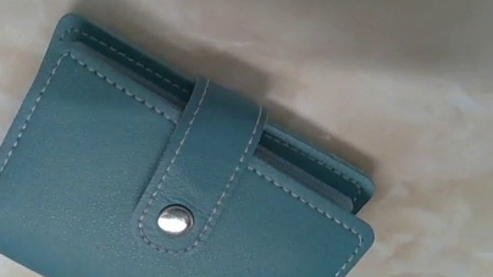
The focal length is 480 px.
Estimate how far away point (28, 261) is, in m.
0.147
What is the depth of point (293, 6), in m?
0.132
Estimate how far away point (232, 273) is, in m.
0.140
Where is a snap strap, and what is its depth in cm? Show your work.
Location: (200, 160)
Endpoints: (161, 250), (236, 94)
Span in the image = sqrt((236 - 161)^2 + (250 - 94)^2) = 173 px
True span ≈ 4.9 cm
Depth = focal length * true span / span in the image = 480 * 4.9 / 173 = 13.6 cm
